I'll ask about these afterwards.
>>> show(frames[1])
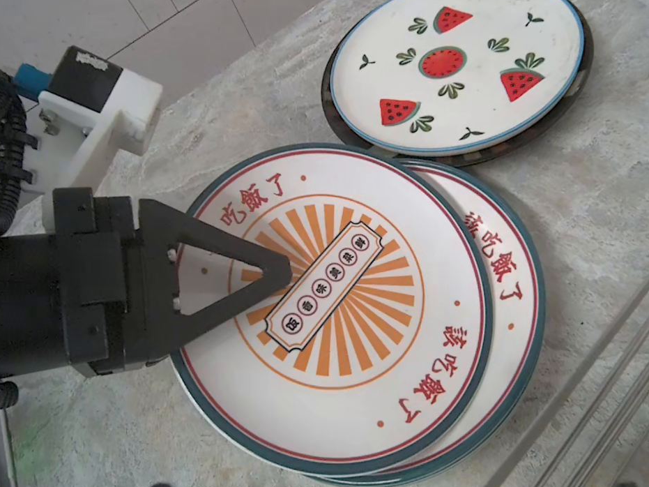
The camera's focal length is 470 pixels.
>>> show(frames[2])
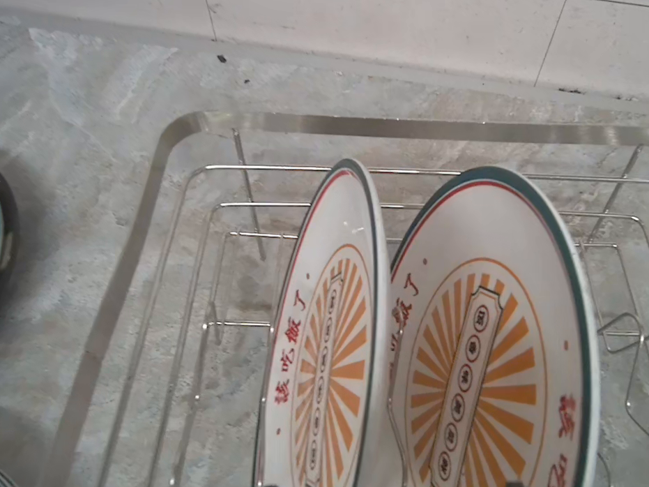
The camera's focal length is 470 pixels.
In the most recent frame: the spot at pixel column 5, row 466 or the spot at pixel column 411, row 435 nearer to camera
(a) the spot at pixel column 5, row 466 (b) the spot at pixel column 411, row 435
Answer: b
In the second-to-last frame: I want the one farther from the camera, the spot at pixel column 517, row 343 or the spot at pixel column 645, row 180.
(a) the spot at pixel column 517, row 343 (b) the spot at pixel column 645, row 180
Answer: b
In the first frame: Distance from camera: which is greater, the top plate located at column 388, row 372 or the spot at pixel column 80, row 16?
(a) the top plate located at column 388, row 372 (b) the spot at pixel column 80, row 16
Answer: b
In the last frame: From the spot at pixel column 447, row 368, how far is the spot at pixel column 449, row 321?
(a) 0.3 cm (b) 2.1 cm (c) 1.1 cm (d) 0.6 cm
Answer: b
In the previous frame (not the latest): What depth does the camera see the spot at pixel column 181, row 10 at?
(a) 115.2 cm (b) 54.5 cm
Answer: b
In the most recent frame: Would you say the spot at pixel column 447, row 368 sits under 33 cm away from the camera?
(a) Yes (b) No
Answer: a
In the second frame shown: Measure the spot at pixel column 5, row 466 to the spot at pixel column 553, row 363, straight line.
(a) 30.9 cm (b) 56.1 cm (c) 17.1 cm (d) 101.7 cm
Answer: a
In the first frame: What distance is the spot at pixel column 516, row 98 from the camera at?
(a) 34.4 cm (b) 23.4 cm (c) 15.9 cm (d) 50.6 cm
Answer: a
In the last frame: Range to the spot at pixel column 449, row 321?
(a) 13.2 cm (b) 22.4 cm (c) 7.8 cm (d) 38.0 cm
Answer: b
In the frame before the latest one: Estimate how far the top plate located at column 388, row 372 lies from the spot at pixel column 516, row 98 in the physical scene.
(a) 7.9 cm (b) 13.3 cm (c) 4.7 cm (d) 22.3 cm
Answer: d
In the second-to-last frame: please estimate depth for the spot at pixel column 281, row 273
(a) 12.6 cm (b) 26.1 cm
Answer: b
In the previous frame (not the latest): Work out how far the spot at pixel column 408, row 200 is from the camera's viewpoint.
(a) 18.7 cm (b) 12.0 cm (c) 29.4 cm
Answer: c
